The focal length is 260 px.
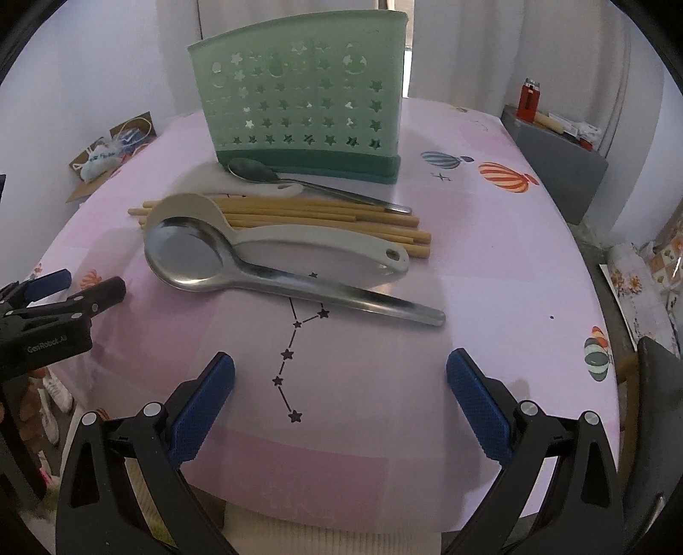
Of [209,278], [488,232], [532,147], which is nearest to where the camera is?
[209,278]

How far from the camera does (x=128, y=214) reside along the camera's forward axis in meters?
0.208

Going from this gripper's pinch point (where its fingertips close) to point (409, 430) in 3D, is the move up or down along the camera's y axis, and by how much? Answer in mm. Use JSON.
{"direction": "down", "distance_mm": 26}

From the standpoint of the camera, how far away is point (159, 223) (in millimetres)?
127

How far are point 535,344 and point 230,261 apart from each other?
0.596 feet

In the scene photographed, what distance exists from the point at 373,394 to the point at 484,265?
106 millimetres

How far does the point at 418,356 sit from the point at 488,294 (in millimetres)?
60

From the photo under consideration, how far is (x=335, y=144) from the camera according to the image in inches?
7.52

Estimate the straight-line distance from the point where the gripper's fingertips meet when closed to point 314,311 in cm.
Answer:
2.5

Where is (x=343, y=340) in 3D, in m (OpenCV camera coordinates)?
(0.002, 0.028, 0.123)

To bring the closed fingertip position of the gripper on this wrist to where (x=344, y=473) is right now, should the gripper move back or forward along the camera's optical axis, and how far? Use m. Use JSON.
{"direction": "back", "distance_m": 0.044}

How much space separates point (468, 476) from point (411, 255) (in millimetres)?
125

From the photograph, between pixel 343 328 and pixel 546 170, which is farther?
pixel 546 170

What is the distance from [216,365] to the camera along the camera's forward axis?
9.5 centimetres

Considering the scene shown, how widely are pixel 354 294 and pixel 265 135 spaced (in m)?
0.166

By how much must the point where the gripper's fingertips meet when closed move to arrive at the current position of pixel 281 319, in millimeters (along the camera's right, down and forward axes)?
(-30, -17, 1)

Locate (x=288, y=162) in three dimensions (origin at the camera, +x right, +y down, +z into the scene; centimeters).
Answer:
(-4.5, -10.6, 21.4)

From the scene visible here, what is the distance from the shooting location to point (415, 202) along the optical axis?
7.40 inches

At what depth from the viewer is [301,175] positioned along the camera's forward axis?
0.714ft

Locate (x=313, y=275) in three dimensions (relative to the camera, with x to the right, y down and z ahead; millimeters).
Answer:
(-14, -4, 147)

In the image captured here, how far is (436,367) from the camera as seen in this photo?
0.112m

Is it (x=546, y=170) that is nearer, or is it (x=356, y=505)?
(x=356, y=505)

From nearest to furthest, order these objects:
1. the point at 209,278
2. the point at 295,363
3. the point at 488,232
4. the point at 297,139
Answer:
the point at 295,363, the point at 209,278, the point at 488,232, the point at 297,139

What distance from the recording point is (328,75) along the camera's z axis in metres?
0.144

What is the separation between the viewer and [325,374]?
0.369ft
